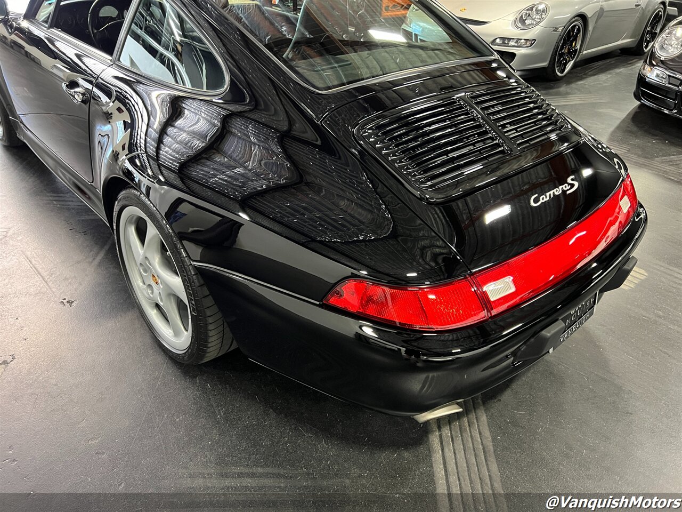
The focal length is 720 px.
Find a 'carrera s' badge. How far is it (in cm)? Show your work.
Location: (555, 192)
Endpoints: (530, 204), (577, 182)
Size in the image = sqrt((577 - 530)^2 + (204 - 182)^2) = 52 px
Actual size: about 18.2 cm
Depth = focal length * actual size / size in the image = 720 * 18.2 / 52 = 252.0 cm
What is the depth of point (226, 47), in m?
2.69
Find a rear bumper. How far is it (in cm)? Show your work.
Location: (402, 352)
Endpoints: (245, 352), (596, 311)
Size in the image = sqrt((596 - 245)^2 + (352 - 311)^2) = 353 px
Actual size: about 117.4 cm
Depth = focal length * actual size / size in the image = 720 * 117.4 / 353 = 239.5 cm
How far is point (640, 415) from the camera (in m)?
2.94
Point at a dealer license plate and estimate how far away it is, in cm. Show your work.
Location: (578, 317)
Endpoints: (559, 341), (596, 295)
Size in the image = sqrt((596 - 559)^2 + (341 - 295)^2) = 59 px
Actual size: about 21.3 cm
Depth = focal length * actual size / size in the image = 720 * 21.3 / 59 = 259.9 cm
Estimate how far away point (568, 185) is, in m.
2.59
